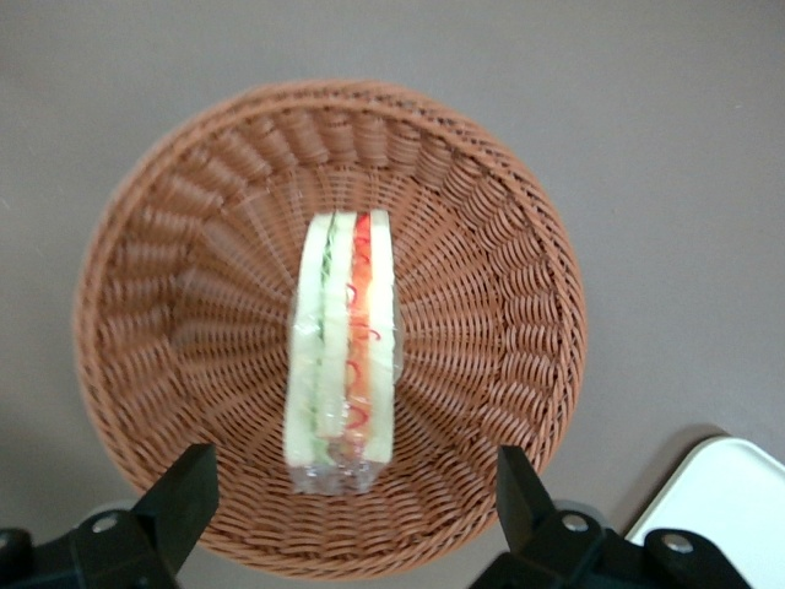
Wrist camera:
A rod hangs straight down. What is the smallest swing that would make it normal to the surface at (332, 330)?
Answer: 40 degrees.
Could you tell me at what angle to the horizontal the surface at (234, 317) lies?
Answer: 4 degrees.
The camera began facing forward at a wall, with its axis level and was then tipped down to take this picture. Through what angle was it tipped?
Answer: 84 degrees.
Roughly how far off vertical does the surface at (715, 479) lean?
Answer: 89 degrees.
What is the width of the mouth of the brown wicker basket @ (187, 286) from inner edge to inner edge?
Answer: 273 millimeters.
